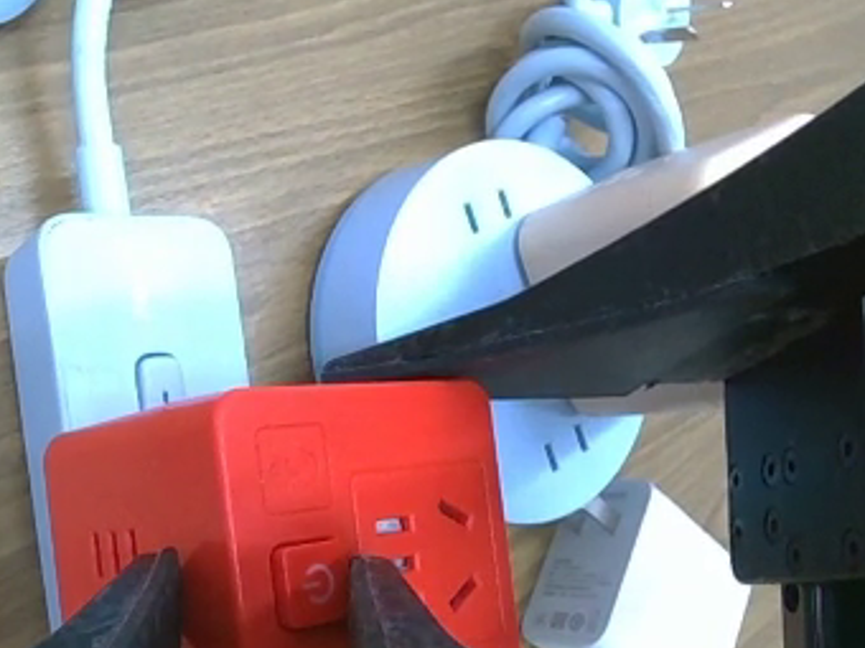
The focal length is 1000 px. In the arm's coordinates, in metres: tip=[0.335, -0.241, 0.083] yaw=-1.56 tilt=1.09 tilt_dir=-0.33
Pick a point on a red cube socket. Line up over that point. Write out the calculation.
Red cube socket: pixel (270, 484)
Spot straight below the gripper: (263, 574)
Gap right in the picture: about -0.003 m
Gap up in the picture: about 0.013 m
Picture right, in the arm's axes = (cos(yaw), sin(yaw)) = (cos(-1.56), sin(-1.56)) = (0.011, -1.000)
Picture up, in the arm's axes = (-sin(yaw), cos(yaw)) = (1.000, 0.011)
Move = gap right * picture right + gap up * picture up = -0.003 * (0.011, -1.000) + 0.013 * (1.000, 0.011) = (0.013, 0.003) m
New position = tip + move = (0.335, -0.241) + (0.013, 0.003) = (0.348, -0.238) m
Length of the move = sqrt(0.013^2 + 0.003^2) = 0.013 m
Lined up before the move (within 0.02 m)? 0.013 < 0.02, so yes
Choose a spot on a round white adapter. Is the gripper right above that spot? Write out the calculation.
Round white adapter: pixel (423, 250)
Spot straight below the gripper: (263, 574)
Gap right in the picture: about 0.075 m
Gap up in the picture: about 0.077 m
Picture right, in the arm's axes = (cos(yaw), sin(yaw)) = (cos(-1.56), sin(-1.56)) = (0.011, -1.000)
Picture up, in the arm's axes = (-sin(yaw), cos(yaw)) = (1.000, 0.011)
Move = gap right * picture right + gap up * picture up = 0.075 * (0.011, -1.000) + 0.077 * (1.000, 0.011) = (0.078, -0.074) m
New position = tip + move = (0.335, -0.241) + (0.078, -0.074) = (0.413, -0.315) m
Length of the move = sqrt(0.078^2 + (-0.074)^2) = 0.108 m
Lined up (within 0.02 m)? 0.108 >= 0.02, so no
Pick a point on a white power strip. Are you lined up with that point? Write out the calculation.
White power strip: pixel (123, 301)
Spot straight below the gripper: (263, 574)
Gap right in the picture: about 0.000 m
Gap up in the picture: about 0.055 m
Picture right, in the arm's axes = (cos(yaw), sin(yaw)) = (cos(-1.56), sin(-1.56)) = (0.011, -1.000)
Picture up, in the arm's axes = (-sin(yaw), cos(yaw)) = (1.000, 0.011)
Move = gap right * picture right + gap up * picture up = 0.000 * (0.011, -1.000) + 0.055 * (1.000, 0.011) = (0.055, 0.001) m
New position = tip + move = (0.335, -0.241) + (0.055, 0.001) = (0.390, -0.240) m
Length of the move = sqrt(0.055^2 + 0.001^2) = 0.055 m
Lined up (within 0.02 m)? 0.055 >= 0.02, so no
